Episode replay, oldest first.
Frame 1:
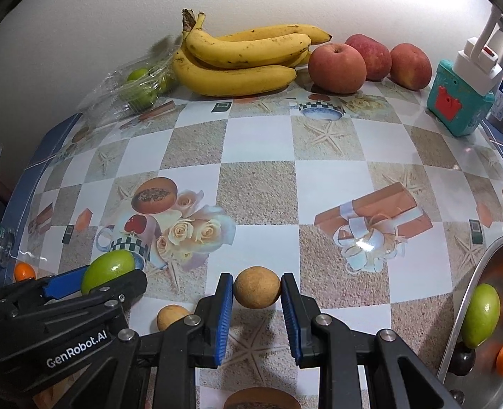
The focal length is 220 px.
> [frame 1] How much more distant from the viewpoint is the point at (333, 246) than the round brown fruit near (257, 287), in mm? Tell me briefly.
Looks like 39 mm.
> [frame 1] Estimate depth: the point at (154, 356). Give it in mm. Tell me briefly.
Estimated at 59 mm.
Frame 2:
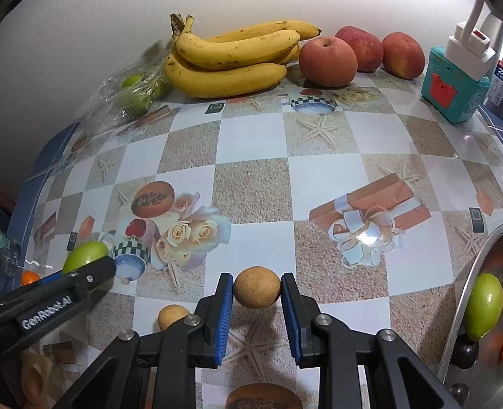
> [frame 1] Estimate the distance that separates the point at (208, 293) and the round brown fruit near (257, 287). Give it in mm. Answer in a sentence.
The distance is about 53 mm.
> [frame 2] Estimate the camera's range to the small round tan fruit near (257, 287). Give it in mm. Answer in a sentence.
I'd say 106 mm.
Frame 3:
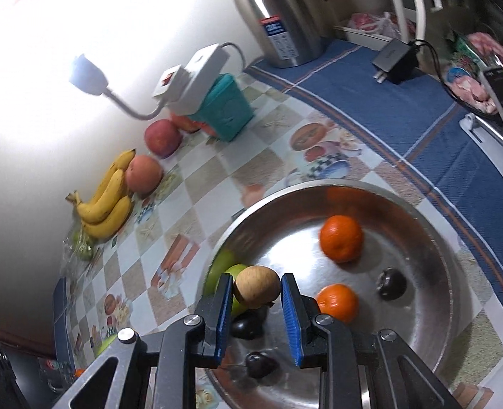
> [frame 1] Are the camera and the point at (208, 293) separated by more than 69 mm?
Yep.
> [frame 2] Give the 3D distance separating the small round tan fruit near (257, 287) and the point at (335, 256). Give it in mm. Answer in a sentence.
My estimate is 65 mm.
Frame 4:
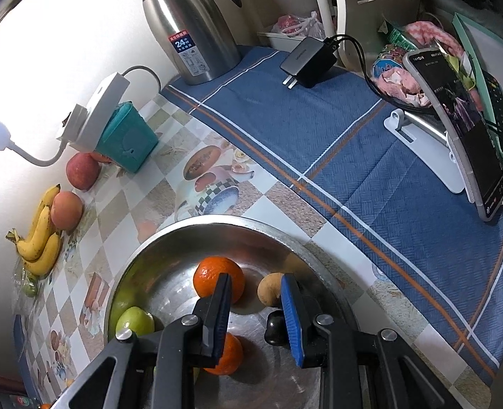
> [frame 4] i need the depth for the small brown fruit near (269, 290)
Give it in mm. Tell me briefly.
Depth: 142 mm.
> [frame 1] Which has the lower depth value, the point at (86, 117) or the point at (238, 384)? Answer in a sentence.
Pretty sure it's the point at (238, 384).
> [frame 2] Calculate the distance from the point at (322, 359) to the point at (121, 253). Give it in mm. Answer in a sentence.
The distance is about 190 mm.
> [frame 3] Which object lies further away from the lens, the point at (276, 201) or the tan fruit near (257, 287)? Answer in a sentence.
The point at (276, 201) is deeper.
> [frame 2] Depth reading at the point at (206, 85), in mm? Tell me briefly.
About 238 mm from the camera.
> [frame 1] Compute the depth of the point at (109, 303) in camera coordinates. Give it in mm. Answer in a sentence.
Its depth is about 84 mm.
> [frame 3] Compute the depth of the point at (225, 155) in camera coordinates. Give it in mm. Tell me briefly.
Roughly 319 mm.
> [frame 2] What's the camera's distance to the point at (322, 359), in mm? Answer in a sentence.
The depth is 60 mm.
